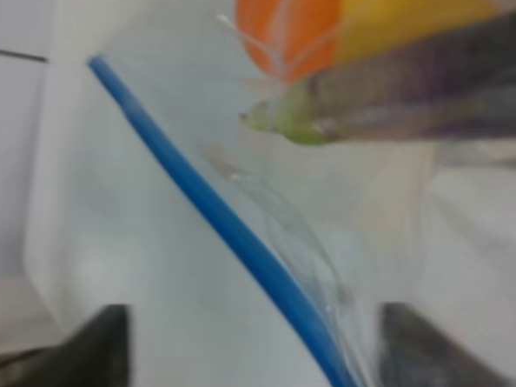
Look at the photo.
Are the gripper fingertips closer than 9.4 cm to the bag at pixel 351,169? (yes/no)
no

